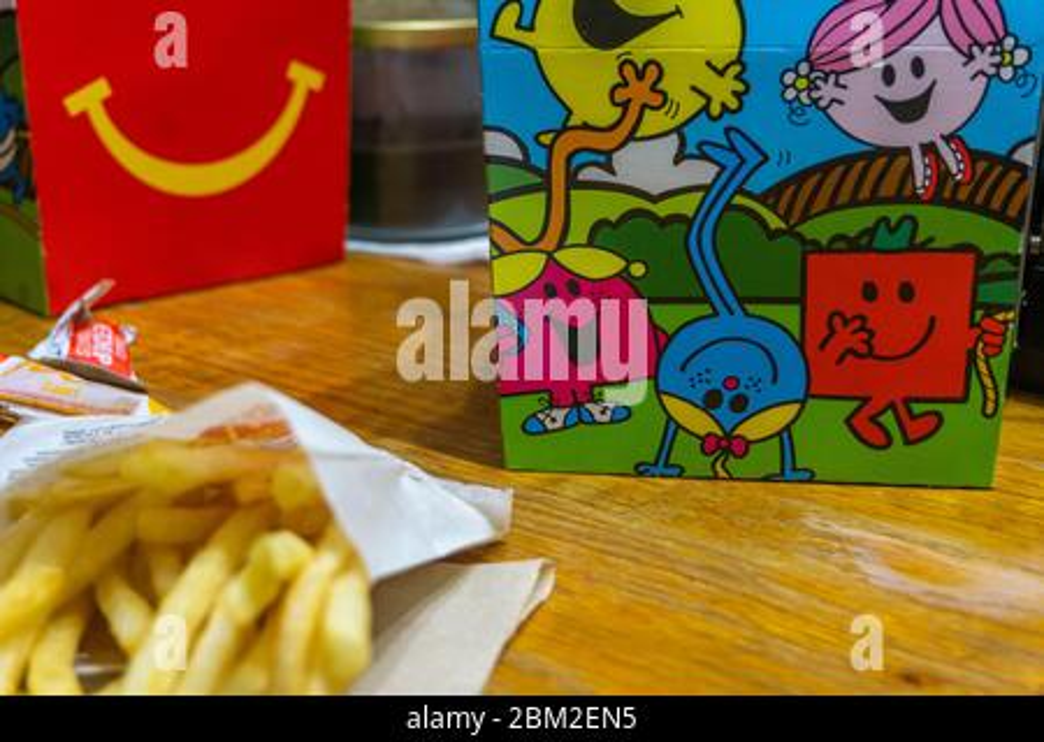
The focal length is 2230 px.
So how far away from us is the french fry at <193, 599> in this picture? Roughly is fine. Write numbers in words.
Fifty centimetres.
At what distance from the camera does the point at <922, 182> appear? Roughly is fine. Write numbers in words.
Fifty-seven centimetres.
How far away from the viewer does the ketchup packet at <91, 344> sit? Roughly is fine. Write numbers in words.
Sixty-eight centimetres.
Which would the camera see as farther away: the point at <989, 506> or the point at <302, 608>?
The point at <989, 506>.
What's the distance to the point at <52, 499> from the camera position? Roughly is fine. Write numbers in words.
Fifty-four centimetres.
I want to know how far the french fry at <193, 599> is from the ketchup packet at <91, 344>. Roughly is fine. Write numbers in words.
Twenty centimetres.
